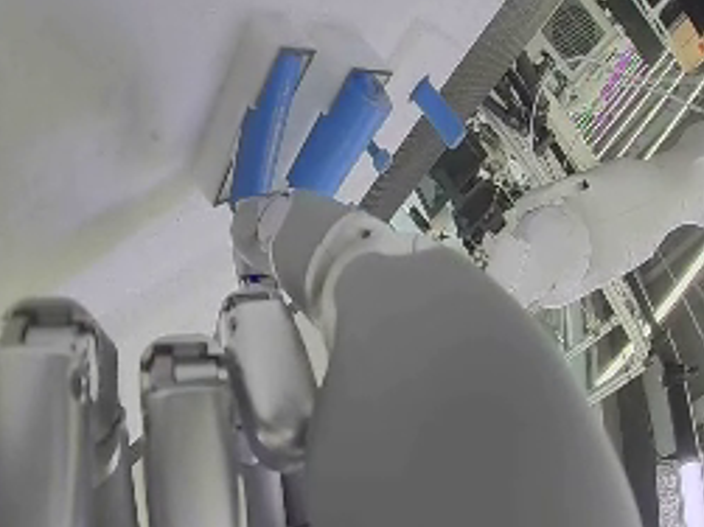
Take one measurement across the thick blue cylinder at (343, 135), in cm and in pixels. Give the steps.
Actual size ~ 2.0 cm
Edge pixels: (321, 120), (365, 150)
Size in pixels = sqrt((365 - 321)**2 + (150 - 120)**2) = 53 px
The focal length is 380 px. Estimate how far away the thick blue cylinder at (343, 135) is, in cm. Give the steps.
Distance = focal length * actual size / size in pixels = 380 * 2.0 / 53 = 14.3 cm
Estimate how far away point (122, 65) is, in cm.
7.0
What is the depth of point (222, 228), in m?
0.17
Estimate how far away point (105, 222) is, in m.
0.10
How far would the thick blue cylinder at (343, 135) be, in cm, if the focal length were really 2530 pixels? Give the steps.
Distance = focal length * actual size / size in pixels = 2530 * 2.0 / 53 = 95.5 cm
